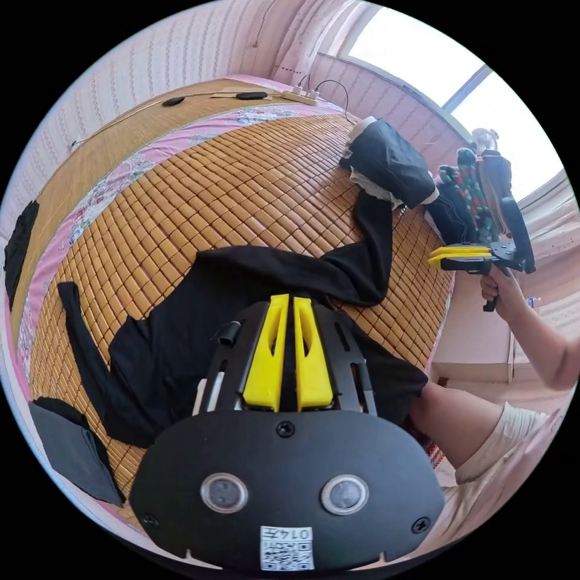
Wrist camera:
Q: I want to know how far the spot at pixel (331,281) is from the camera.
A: 0.321 m
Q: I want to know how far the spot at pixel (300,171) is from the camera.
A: 0.403 m
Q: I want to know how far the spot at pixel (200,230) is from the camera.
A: 0.304 m
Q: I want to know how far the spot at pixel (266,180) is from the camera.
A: 0.369 m
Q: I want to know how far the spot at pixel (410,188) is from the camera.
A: 0.335 m
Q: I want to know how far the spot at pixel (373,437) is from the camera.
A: 0.043 m
